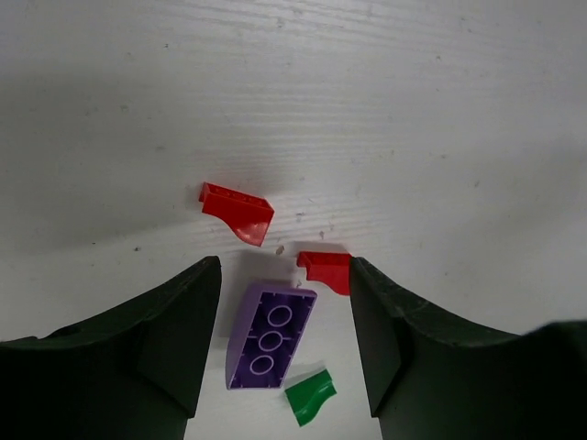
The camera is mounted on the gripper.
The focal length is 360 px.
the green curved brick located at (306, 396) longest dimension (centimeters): 3.0
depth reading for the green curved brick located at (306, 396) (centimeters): 23.2
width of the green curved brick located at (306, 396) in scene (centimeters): 2.1
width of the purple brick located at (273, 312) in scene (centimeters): 3.5
